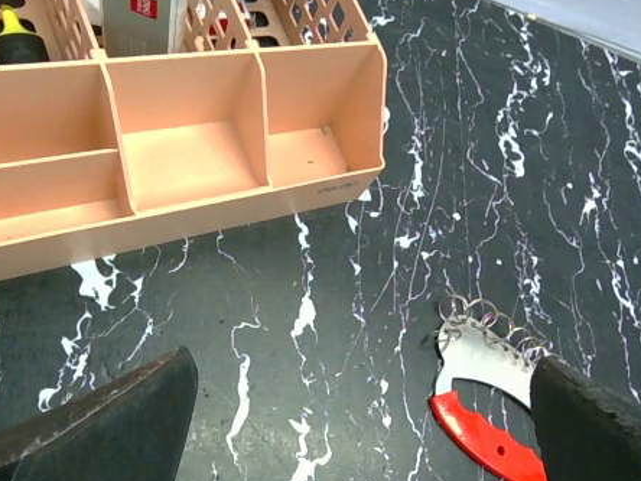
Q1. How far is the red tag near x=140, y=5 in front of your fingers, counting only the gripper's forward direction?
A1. 8 inches along the approach axis.

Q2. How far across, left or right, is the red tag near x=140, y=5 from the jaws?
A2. Should be 4 inches to the left.

